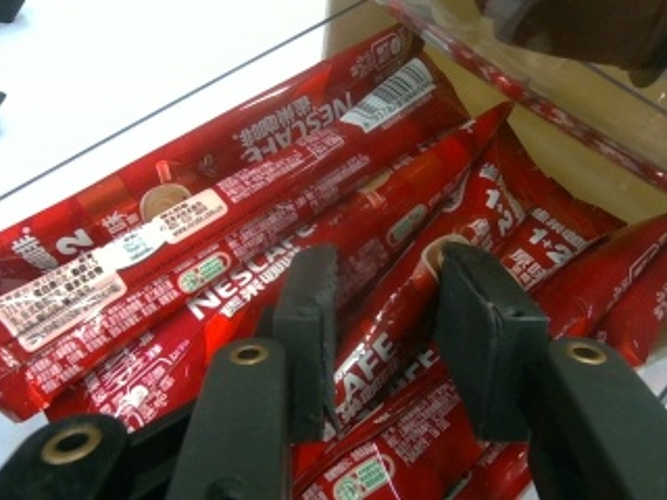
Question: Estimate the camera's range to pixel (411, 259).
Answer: Roughly 4in.

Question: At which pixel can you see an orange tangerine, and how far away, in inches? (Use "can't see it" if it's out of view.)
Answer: can't see it

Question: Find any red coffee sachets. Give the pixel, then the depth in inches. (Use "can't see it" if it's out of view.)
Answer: (251, 219), 5in

